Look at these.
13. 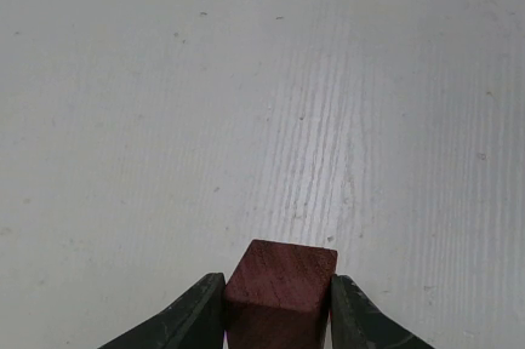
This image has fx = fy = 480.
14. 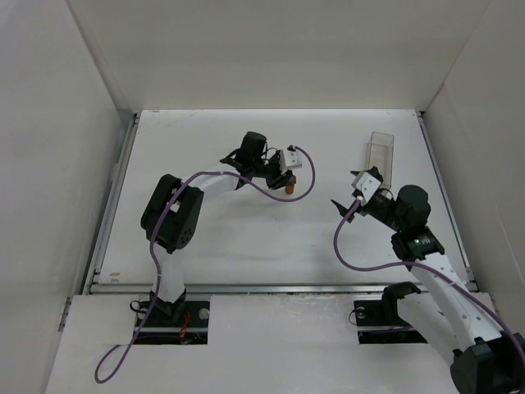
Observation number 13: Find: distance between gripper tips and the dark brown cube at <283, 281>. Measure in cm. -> 1.0 centimetres, roughly.
